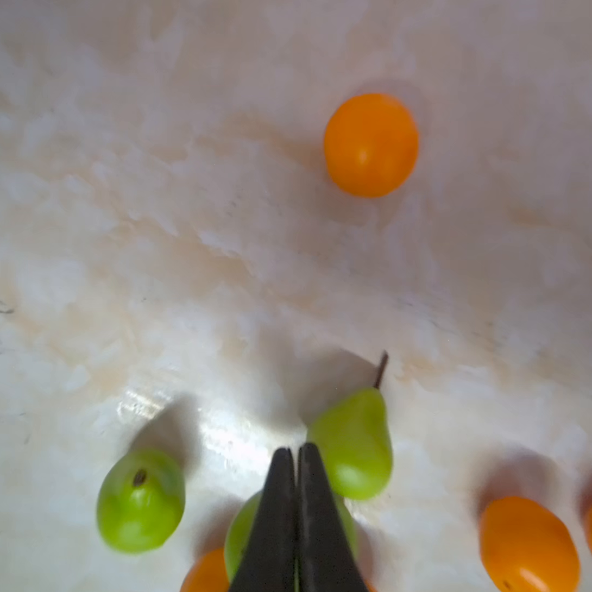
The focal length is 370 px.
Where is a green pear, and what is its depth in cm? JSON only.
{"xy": [348, 432], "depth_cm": 12.6}
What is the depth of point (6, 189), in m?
0.141
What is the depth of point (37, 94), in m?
0.139
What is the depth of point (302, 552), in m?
0.063
